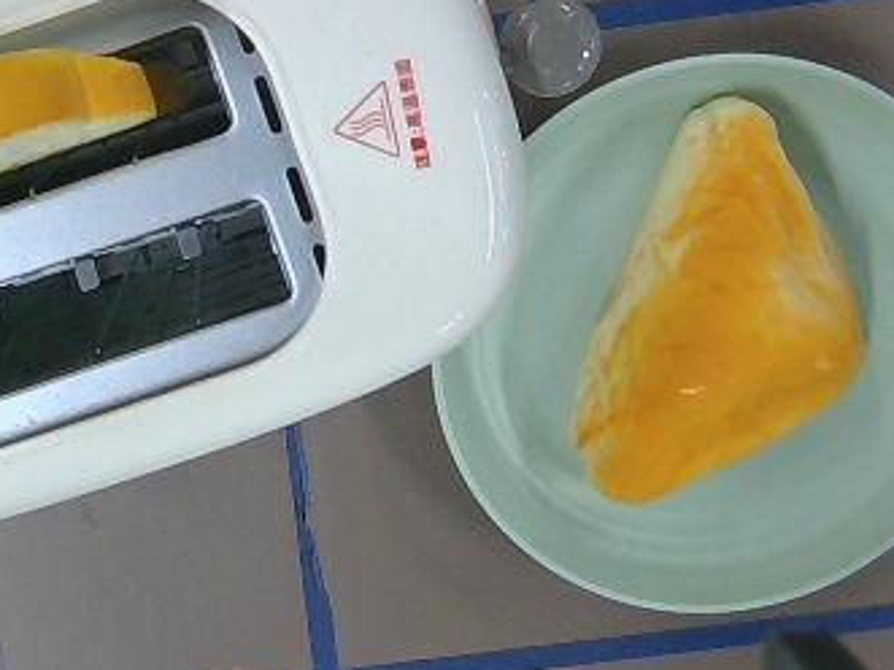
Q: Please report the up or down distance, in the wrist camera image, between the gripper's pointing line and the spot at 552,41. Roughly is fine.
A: up by 82 millimeters
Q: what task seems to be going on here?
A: making toast
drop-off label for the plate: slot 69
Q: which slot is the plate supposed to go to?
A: slot 69
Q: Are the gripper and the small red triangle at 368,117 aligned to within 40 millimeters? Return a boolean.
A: false
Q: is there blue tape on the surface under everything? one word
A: yes
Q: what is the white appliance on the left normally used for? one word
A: toasting
